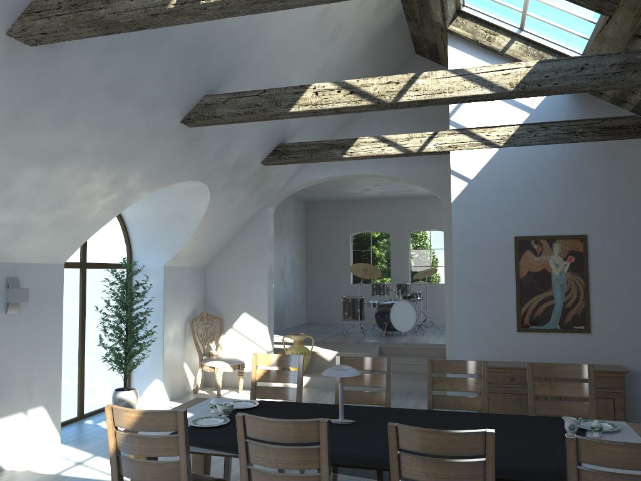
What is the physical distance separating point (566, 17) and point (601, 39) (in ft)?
2.35

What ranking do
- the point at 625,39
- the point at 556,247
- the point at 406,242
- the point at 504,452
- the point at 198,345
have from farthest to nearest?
the point at 406,242 → the point at 198,345 → the point at 556,247 → the point at 625,39 → the point at 504,452

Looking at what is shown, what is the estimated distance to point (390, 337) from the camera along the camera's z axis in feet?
33.8

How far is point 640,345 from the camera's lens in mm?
5747

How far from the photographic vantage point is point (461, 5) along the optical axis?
6197 millimetres

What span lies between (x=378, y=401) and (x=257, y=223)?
14.6ft

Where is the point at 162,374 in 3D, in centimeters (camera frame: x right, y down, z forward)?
(-209, 178, 734)

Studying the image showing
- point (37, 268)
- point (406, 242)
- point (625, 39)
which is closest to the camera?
point (625, 39)

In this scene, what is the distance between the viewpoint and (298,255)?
13016mm

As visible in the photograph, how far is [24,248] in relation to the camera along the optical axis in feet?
16.3

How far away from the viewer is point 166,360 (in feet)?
24.3

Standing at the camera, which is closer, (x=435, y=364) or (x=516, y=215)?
(x=435, y=364)

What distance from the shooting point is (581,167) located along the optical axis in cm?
600

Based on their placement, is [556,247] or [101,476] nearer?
[101,476]

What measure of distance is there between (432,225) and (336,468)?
10.2 meters

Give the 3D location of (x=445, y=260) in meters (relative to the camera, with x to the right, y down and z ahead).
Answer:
(1.70, 0.27, 7.58)

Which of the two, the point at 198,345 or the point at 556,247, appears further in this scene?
the point at 198,345

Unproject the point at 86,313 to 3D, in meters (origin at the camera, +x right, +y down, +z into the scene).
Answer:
(-2.83, 0.88, 6.71)

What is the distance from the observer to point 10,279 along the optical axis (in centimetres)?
496

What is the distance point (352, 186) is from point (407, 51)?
3.92m

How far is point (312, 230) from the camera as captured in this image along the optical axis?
13519mm

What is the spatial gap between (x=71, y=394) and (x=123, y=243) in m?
2.04

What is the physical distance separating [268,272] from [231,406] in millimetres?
4688
